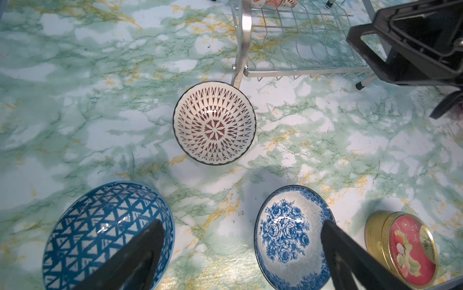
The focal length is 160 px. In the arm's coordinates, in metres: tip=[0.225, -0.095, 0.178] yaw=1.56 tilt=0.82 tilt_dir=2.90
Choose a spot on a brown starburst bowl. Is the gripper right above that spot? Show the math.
Brown starburst bowl: pixel (214, 122)
Going straight down, the gripper lands at: (213, 207)
Offset right in the picture ≈ -0.005 m
Offset up in the picture ≈ 0.124 m
Picture right, in the arm's axes = (cos(yaw), sin(yaw)) = (cos(1.56), sin(1.56)) = (0.011, 1.000)
Picture up, in the arm's axes = (-sin(yaw), cos(yaw)) = (-1.000, 0.011)
Move = offset right × picture right + offset up × picture up = -0.005 × (0.011, 1.000) + 0.124 × (-1.000, 0.011) = (-0.124, -0.004) m
Goal = tip + move = (0.225, -0.095) + (-0.124, -0.004) = (0.101, -0.099) m
Length of the move = √((-0.124)² + (-0.004)²) = 0.124 m
Lined up (within 0.02 m)? 0.124 ≥ 0.02, so no
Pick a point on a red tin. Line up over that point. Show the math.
Red tin: pixel (405, 250)
Going straight down, the gripper lands at: (213, 207)
Offset right in the picture ≈ 0.301 m
Offset up in the picture ≈ -0.065 m
Picture right, in the arm's axes = (cos(yaw), sin(yaw)) = (cos(1.56), sin(1.56)) = (0.011, 1.000)
Picture up, in the arm's axes = (-sin(yaw), cos(yaw)) = (-1.000, 0.011)
Move = offset right × picture right + offset up × picture up = 0.301 × (0.011, 1.000) + (-0.065) × (-1.000, 0.011) = (0.068, 0.300) m
Goal = tip + move = (0.225, -0.095) + (0.068, 0.300) = (0.293, 0.205) m
Length of the move = √(0.068² + 0.300²) = 0.308 m
Lined up already (within 0.02 m)? 0.308 ≥ 0.02, so no
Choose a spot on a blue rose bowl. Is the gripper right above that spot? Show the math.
Blue rose bowl: pixel (288, 233)
Going straight down, the gripper lands at: (213, 207)
Offset right in the picture ≈ 0.117 m
Offset up in the picture ≈ -0.038 m
Picture right, in the arm's axes = (cos(yaw), sin(yaw)) = (cos(1.56), sin(1.56)) = (0.011, 1.000)
Picture up, in the arm's axes = (-sin(yaw), cos(yaw)) = (-1.000, 0.011)
Move = offset right × picture right + offset up × picture up = 0.117 × (0.011, 1.000) + (-0.038) × (-1.000, 0.011) = (0.039, 0.117) m
Goal = tip + move = (0.225, -0.095) + (0.039, 0.117) = (0.264, 0.022) m
Length of the move = √(0.039² + 0.117²) = 0.123 m
Lined up (within 0.02 m)? 0.123 ≥ 0.02, so no
